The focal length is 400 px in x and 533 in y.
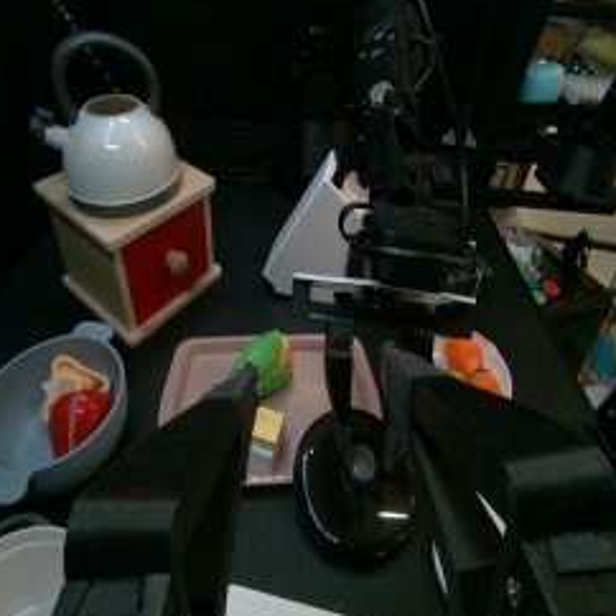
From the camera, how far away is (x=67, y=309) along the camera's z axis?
502 mm

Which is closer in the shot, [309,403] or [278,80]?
[309,403]

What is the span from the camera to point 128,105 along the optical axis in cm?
44.0

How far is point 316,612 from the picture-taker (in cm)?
29.7

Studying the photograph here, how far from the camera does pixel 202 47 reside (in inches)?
30.30

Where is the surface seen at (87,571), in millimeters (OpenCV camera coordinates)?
(-38, 34, 68)

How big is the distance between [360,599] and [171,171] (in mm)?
371

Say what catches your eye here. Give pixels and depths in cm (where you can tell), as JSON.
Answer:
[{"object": "pink tray", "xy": [204, 372], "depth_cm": 43.7}, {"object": "red drawer", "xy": [146, 255], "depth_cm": 43.7}, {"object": "white kettle", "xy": [108, 151], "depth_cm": 40.2}, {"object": "blue bowl", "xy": [52, 408]}]

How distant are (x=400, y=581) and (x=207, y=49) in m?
0.756

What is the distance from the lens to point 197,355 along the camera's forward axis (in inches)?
17.63

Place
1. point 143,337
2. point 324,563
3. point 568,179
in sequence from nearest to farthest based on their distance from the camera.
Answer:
point 324,563, point 143,337, point 568,179

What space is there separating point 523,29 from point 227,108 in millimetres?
565

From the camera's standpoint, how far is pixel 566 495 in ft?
0.232

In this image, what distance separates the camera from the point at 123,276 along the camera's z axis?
423 millimetres

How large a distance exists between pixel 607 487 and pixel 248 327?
1.426 ft

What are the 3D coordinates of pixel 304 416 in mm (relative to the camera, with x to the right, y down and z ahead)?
(-4, 83, 410)

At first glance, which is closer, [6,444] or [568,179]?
[6,444]

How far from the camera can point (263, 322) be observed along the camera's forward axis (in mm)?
493
